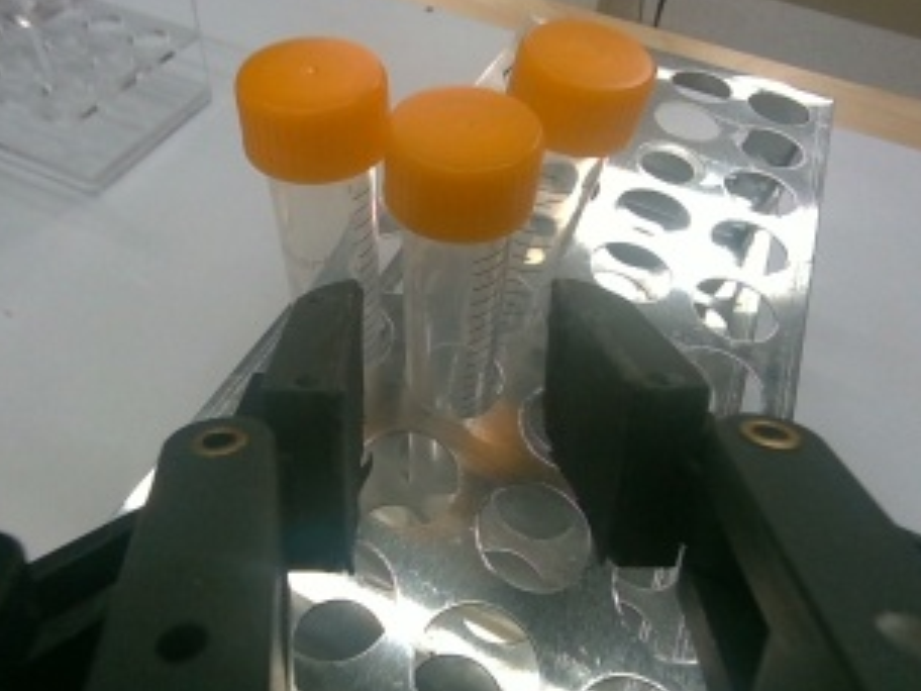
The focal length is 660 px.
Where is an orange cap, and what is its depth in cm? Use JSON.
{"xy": [307, 80], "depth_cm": 8.7}
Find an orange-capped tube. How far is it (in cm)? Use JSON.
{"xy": [465, 153], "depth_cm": 8.0}
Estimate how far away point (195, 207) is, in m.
0.263
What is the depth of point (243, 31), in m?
0.351
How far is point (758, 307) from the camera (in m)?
0.145
